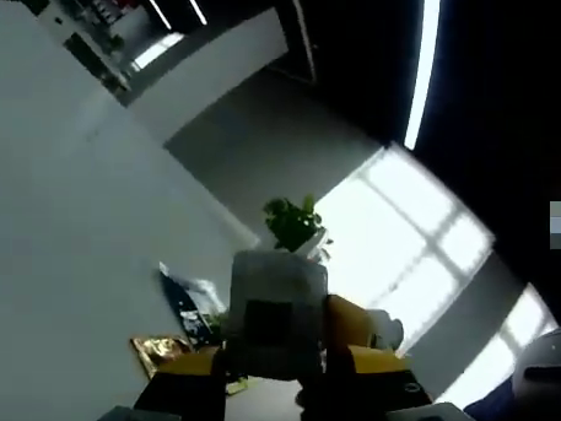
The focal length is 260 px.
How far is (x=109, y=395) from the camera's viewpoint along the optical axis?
9.1 cm

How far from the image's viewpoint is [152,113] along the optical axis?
2392 mm

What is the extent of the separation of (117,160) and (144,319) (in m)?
0.33

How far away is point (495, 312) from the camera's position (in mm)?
1830

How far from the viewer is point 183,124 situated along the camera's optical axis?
2.73 meters

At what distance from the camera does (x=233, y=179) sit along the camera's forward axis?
291.8cm

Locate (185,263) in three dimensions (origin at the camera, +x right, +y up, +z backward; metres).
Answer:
(-0.139, -0.076, -0.360)

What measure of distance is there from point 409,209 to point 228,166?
207.1 centimetres

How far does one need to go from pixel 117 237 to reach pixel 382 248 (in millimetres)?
2476

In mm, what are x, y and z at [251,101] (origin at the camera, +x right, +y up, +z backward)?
(-405, 1524, -3384)

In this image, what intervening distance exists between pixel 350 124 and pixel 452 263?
6.343 feet

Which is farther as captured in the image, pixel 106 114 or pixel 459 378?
pixel 459 378

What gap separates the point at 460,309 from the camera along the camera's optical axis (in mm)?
1958

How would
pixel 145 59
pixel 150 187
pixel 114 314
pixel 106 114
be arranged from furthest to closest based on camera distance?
1. pixel 145 59
2. pixel 106 114
3. pixel 150 187
4. pixel 114 314

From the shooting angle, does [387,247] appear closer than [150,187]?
No

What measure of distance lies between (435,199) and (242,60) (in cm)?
261.6

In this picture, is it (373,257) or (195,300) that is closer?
(195,300)

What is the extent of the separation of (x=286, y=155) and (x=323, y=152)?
41.6cm

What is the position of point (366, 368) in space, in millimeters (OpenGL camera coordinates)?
(32, -58, -80)

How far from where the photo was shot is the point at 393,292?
2205 mm

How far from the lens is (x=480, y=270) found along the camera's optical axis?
80.57 inches

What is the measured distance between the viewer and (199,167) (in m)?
3.09

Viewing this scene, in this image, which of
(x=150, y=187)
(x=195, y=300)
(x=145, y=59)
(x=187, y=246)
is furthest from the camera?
(x=145, y=59)
